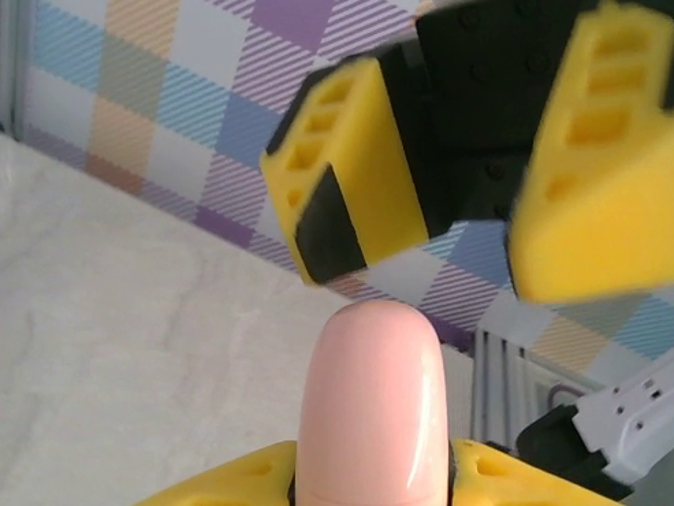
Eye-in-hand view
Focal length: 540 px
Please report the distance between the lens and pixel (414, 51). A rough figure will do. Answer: Pixel (414, 51) sits about 17 cm away.
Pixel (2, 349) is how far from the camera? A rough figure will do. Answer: It's roughly 47 cm from the lens.
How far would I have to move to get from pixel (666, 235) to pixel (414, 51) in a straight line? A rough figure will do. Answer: Close to 10 cm.
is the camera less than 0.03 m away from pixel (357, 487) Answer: No
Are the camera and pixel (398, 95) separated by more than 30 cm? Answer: No
